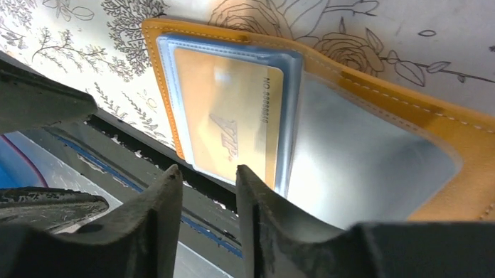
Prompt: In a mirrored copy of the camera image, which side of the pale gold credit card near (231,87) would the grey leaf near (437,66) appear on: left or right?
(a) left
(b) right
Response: a

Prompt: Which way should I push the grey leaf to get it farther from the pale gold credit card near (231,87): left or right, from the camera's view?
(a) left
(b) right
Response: b

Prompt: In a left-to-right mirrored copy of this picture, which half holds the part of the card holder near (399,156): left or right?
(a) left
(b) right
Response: a

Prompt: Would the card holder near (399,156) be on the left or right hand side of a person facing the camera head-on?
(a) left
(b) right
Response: a

